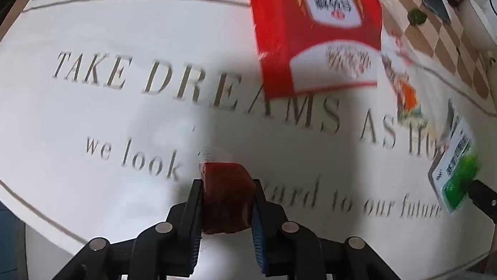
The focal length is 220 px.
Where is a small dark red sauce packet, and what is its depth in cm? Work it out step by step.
Position in the image: (226, 197)
Edge pixels: (203, 198), (255, 196)
Size in pixels = √((255 - 203)² + (198 - 196)²) = 52 px
True size ≈ 2.4 cm
Distance from the camera = focal length × true size / size in pixels = 220 × 2.4 / 52 = 10.2 cm
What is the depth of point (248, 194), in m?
0.10
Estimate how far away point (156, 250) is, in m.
0.06
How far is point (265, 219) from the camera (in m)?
0.08
